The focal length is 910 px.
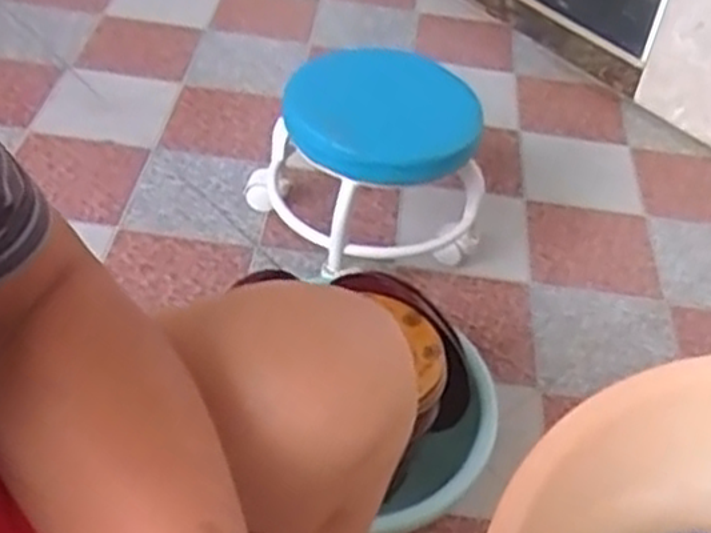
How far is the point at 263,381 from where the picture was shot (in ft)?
1.449

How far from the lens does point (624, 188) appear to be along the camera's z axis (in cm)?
145.0

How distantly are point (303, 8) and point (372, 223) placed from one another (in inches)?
26.76

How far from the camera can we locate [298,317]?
47.1 cm

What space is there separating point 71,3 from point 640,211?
1.095 m

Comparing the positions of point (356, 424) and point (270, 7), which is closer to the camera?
point (356, 424)

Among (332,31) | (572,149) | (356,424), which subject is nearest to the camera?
(356,424)

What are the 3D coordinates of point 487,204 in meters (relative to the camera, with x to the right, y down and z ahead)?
(0.199, -0.093, 1.371)

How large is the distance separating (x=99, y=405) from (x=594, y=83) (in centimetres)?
146.3

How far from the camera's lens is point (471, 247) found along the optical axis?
1.238m

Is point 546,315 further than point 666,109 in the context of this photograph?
No

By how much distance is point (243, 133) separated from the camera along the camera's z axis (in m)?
1.484

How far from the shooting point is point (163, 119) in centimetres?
146.4

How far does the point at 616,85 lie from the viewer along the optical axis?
64.46 inches

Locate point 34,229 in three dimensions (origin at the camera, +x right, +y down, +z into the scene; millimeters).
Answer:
(-134, -15, 385)

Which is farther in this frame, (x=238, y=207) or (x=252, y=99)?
(x=252, y=99)

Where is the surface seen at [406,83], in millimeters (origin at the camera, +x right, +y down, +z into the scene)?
(68, -247, 1229)

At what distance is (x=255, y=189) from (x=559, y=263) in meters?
0.442

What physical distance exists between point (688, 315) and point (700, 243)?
144mm

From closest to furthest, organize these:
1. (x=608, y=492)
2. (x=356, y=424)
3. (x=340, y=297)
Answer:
1. (x=356, y=424)
2. (x=340, y=297)
3. (x=608, y=492)

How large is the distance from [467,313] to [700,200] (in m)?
0.503

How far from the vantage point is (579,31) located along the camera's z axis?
1.717m

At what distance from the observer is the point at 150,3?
69.25 inches
